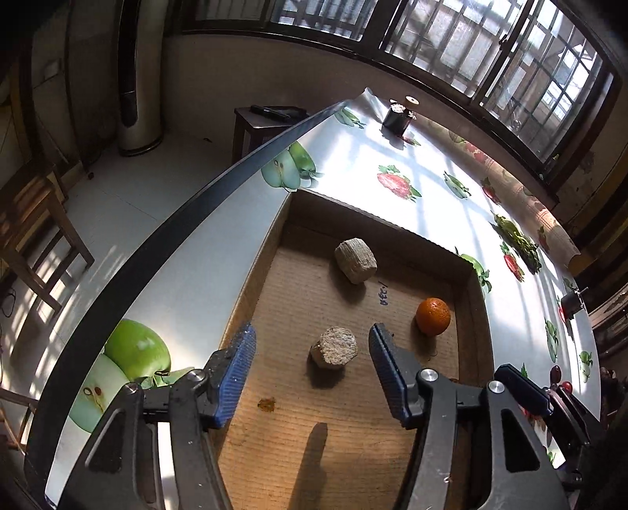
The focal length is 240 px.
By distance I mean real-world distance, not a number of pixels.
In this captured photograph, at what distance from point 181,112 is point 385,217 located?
177.6cm

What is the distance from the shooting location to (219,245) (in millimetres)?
170

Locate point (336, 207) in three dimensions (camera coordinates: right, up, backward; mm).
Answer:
(20, 48, -199)

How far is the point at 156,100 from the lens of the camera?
110.9 cm

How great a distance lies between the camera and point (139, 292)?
4.88 inches

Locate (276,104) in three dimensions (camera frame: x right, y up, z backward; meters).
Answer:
(-0.205, 0.902, -1.135)

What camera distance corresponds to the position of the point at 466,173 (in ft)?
1.614

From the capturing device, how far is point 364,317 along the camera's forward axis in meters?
0.186

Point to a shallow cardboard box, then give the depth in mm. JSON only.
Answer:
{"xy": [270, 235], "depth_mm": 164}

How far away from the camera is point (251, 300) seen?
0.502 ft

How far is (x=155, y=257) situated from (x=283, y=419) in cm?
13.8

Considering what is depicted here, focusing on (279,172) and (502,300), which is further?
(502,300)

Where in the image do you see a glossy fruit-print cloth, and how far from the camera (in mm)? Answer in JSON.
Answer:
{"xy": [393, 184], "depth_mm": 325}

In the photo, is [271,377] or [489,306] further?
[489,306]

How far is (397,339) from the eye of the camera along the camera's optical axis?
183mm

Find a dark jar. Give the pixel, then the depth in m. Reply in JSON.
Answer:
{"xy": [396, 117], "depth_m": 0.448}

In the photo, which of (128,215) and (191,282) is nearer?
(191,282)

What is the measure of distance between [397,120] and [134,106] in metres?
1.556

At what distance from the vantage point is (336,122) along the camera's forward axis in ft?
1.202

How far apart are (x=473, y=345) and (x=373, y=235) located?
148mm
